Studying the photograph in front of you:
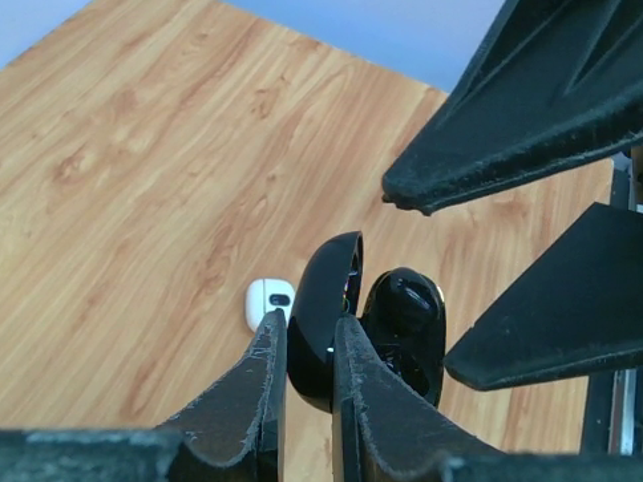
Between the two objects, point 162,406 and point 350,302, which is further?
point 162,406

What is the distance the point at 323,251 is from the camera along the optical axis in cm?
15.5

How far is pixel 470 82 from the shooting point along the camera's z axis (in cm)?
12.1

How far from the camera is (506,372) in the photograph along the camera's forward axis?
0.138 metres

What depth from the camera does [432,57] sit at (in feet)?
2.618

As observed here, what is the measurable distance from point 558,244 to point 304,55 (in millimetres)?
655

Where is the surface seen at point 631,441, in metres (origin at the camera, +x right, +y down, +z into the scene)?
(0.282, 0.182, 0.513)

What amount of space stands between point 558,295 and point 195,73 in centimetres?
63.5

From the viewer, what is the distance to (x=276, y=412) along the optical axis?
0.293ft

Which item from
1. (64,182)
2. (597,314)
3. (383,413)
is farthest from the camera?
(64,182)

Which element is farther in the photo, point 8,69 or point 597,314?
point 8,69

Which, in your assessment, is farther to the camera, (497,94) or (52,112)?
(52,112)

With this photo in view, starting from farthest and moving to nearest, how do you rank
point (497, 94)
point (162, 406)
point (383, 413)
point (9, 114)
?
point (9, 114)
point (162, 406)
point (497, 94)
point (383, 413)

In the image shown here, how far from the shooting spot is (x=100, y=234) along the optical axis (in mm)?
544

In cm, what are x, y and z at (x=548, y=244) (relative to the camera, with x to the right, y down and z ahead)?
(25.3, 0.5, 64.2)

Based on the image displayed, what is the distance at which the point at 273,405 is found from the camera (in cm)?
8.9

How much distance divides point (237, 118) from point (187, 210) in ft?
0.486

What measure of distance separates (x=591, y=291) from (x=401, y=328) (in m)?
0.050

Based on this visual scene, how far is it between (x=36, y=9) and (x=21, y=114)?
0.142 m

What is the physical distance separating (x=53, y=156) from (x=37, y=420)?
11.02 inches

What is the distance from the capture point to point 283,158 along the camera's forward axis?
0.646 meters

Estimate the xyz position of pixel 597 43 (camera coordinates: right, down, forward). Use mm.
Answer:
(52, -38, 110)

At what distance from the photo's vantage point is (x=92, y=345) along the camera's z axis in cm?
47.8
